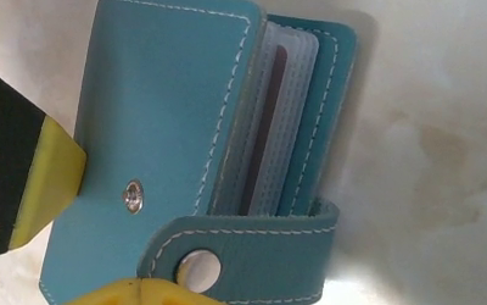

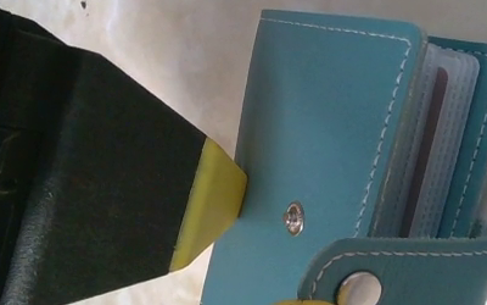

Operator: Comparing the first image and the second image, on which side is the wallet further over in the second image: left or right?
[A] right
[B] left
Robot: A
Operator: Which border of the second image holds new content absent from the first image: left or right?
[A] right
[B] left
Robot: B
